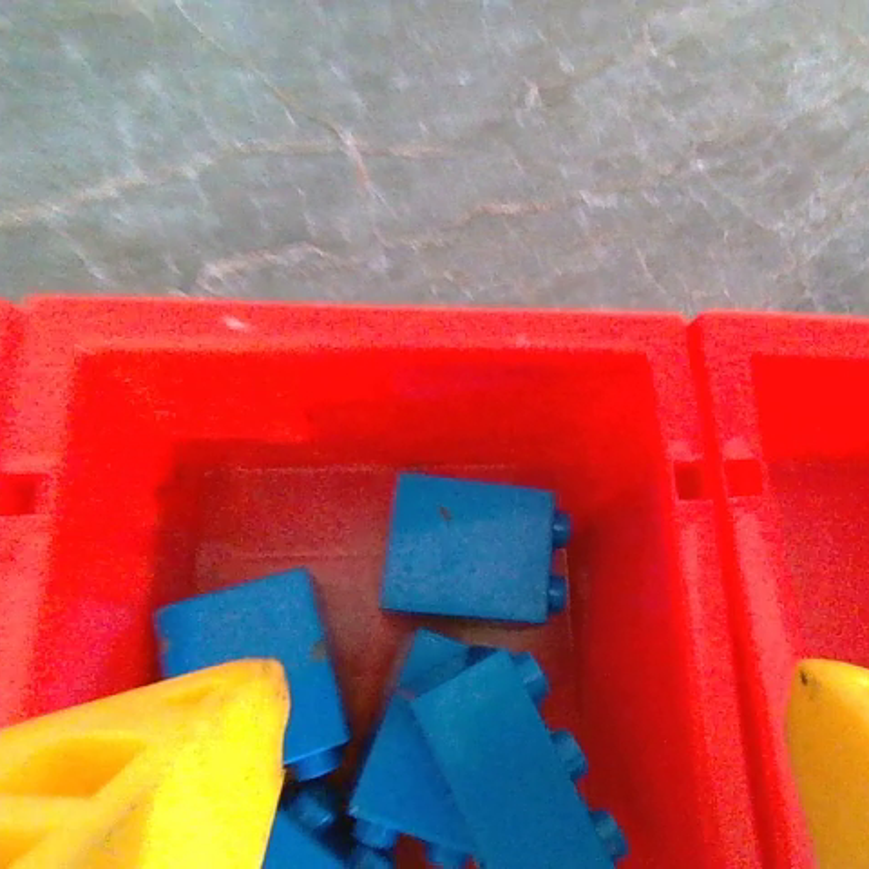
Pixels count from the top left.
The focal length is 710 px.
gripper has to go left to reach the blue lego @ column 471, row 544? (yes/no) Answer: Yes
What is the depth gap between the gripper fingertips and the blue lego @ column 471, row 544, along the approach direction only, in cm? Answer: 6.6 cm
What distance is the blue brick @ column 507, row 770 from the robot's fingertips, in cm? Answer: 3.6 cm
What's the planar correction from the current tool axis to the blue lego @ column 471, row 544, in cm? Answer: Left by 1.6 cm / down by 2.3 cm
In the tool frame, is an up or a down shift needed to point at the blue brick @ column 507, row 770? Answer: Down
